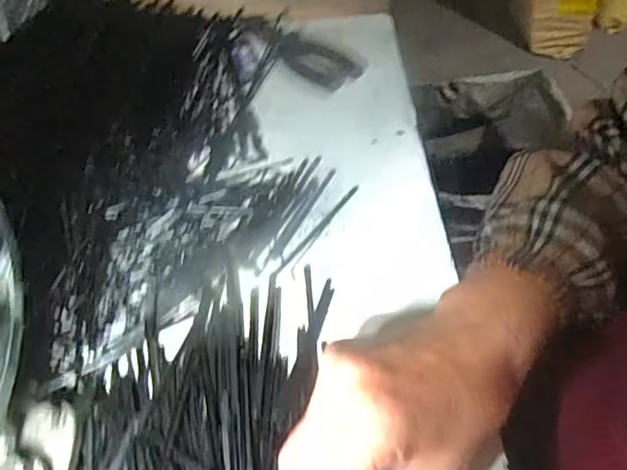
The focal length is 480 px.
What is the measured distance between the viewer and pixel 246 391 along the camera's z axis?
0.271 m

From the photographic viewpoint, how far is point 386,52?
0.495 metres

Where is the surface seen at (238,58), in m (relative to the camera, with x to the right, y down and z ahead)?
(-0.080, -0.187, 0.503)

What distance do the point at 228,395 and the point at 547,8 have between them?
196.1 cm

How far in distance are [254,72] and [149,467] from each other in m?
0.371

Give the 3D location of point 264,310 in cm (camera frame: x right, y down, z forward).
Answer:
(-3.2, 4.9, 31.1)

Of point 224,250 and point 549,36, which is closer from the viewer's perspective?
point 224,250

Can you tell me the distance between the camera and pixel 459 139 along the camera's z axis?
2.704ft

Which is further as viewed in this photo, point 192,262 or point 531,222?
point 192,262

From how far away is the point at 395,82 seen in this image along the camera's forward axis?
45.9 cm

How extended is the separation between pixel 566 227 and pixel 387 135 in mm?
201

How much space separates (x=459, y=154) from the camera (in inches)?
33.41

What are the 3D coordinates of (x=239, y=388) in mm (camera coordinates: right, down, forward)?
(-42, 87, 272)

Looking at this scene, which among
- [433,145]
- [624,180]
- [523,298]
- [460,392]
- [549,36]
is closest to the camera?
[460,392]

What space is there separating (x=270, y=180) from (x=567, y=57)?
1.872 meters

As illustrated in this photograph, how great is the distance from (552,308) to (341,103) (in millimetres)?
285

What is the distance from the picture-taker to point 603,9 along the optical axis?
5.931 feet

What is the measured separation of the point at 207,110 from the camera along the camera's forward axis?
442 mm

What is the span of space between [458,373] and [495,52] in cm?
187.6

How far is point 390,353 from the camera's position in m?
0.213

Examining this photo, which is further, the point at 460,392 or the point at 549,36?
the point at 549,36

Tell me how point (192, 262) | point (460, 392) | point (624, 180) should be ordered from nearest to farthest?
point (460, 392) < point (624, 180) < point (192, 262)

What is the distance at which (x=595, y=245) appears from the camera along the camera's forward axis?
0.782 feet
